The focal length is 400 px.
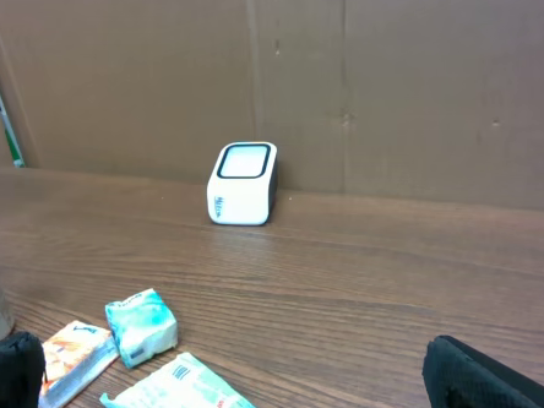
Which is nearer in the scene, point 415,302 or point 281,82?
point 415,302

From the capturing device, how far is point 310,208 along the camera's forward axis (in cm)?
60.7

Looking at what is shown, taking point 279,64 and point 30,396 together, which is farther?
point 279,64

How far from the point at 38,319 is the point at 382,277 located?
1.215 feet

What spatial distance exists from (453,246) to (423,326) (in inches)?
6.04

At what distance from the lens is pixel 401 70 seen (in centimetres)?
54.7

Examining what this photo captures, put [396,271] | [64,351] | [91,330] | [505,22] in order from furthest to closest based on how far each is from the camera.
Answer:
1. [505,22]
2. [396,271]
3. [91,330]
4. [64,351]

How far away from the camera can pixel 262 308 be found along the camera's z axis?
1.311ft

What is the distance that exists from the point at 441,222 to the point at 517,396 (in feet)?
1.66

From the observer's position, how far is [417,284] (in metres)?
0.42

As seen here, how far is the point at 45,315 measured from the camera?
0.40 m

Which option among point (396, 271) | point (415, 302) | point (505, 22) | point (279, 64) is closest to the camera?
point (415, 302)

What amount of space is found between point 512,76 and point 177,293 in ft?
1.55

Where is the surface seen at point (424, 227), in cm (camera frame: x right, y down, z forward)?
(19.6, 3.0, 53.2)

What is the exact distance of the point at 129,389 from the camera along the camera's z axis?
28.8 cm

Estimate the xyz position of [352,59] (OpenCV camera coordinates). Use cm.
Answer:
(11.0, -20.1, 56.5)

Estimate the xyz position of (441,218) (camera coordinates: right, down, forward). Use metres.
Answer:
(0.225, 0.020, 0.551)

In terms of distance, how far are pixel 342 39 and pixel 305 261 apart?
312 mm

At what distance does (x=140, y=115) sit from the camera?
75.7 centimetres

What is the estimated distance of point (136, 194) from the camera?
0.71m

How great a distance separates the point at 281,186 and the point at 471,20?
35.2cm

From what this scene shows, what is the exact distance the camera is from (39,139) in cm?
91.4

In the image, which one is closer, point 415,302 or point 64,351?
point 64,351
